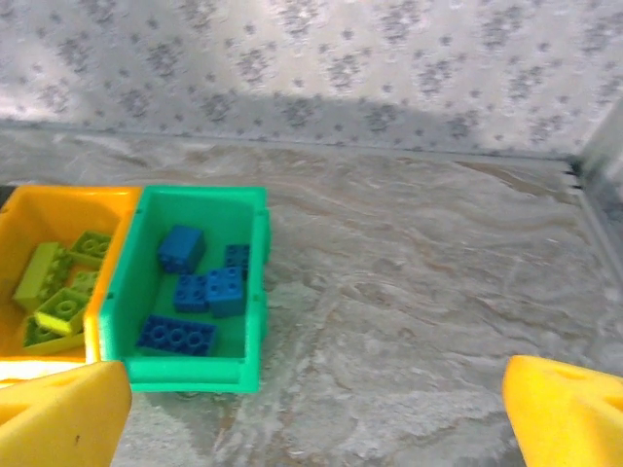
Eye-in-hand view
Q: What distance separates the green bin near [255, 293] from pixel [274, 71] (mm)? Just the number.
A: 312
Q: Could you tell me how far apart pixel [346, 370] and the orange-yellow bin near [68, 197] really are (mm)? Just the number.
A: 311
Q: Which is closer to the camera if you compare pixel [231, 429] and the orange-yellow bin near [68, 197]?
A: pixel [231, 429]
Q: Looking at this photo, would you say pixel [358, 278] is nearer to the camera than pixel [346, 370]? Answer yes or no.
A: no
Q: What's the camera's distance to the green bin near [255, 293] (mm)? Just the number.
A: 303
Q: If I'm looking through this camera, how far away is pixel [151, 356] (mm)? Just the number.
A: 321
